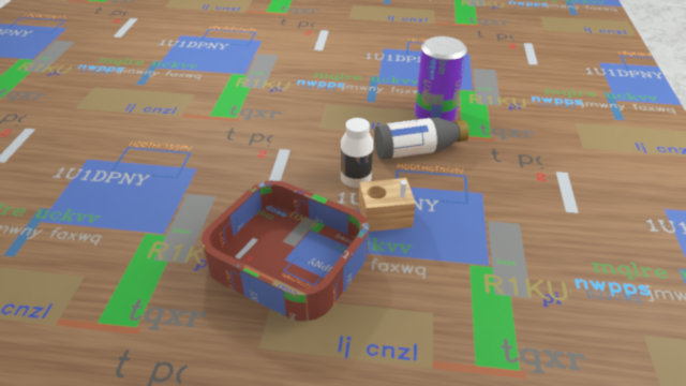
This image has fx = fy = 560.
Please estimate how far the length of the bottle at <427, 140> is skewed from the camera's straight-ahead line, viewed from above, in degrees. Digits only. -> 76
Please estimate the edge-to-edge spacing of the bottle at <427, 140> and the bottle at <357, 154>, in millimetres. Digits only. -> 24
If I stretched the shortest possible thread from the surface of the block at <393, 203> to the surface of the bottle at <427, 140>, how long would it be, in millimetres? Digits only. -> 77
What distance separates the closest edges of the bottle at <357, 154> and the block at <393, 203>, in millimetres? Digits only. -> 37
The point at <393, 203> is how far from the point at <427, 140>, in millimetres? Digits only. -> 150
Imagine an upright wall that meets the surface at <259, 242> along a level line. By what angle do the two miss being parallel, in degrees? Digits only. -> 90
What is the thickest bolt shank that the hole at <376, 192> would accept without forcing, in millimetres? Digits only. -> 25
